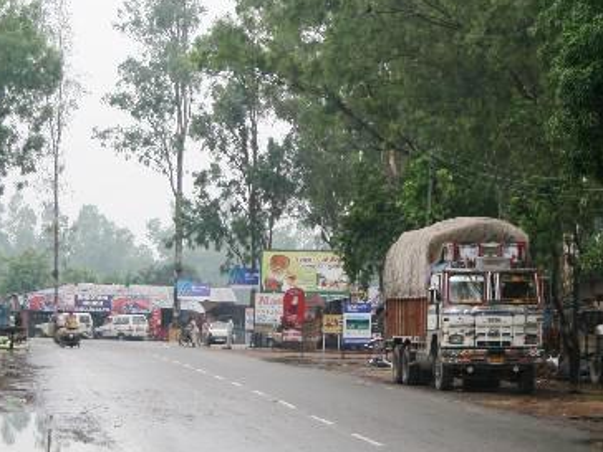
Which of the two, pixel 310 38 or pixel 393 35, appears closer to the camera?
pixel 393 35

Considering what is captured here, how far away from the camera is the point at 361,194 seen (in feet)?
223

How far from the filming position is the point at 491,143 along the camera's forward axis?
46.1m

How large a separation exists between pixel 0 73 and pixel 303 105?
1486cm

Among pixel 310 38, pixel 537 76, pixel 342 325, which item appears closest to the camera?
pixel 537 76

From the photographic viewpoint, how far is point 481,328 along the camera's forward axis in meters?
40.7

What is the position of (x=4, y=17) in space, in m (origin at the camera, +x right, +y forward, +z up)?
(-13.65, 75.17, 9.60)

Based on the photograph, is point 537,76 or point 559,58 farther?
point 537,76

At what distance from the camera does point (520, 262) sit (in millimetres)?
40789

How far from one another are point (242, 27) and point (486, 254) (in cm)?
1977

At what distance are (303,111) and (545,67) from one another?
39.6 metres

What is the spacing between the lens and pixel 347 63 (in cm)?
4891

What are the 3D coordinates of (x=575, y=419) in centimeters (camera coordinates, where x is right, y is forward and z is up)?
(539, 3182, -381)

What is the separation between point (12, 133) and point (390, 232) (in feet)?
68.8

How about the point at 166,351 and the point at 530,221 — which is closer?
the point at 530,221

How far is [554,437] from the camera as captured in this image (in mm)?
26209

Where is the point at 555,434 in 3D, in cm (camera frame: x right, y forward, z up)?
(425, 2706, -349)

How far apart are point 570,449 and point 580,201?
20.0m

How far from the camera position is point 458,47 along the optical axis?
45.5 metres

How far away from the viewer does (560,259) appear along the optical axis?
162ft

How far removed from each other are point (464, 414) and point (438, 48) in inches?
667

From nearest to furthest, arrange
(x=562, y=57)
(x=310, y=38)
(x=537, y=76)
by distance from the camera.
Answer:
(x=562, y=57) → (x=537, y=76) → (x=310, y=38)

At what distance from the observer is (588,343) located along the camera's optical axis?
5228cm
